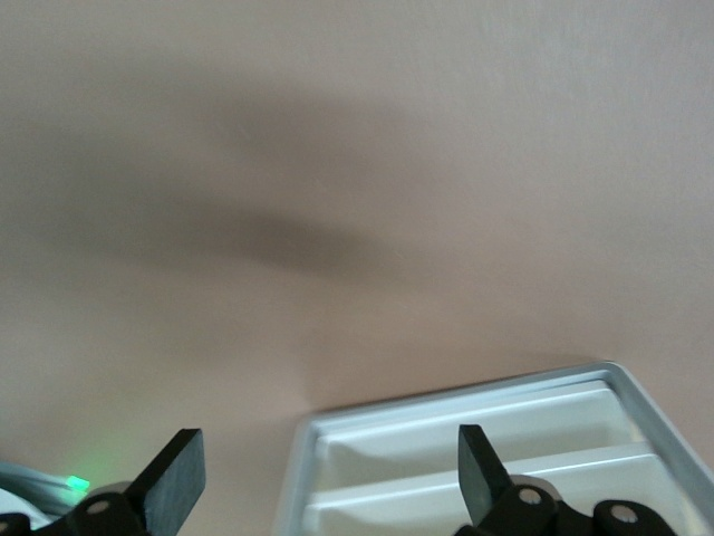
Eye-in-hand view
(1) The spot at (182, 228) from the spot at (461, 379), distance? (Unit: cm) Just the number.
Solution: 27.1
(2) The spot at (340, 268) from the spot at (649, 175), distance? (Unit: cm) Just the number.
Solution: 23.1
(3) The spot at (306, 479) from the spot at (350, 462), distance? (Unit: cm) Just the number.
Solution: 4.8
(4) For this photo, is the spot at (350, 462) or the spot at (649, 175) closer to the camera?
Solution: spot at (649, 175)
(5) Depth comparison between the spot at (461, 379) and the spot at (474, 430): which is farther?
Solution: spot at (461, 379)
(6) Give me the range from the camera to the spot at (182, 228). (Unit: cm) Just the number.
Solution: 34.0
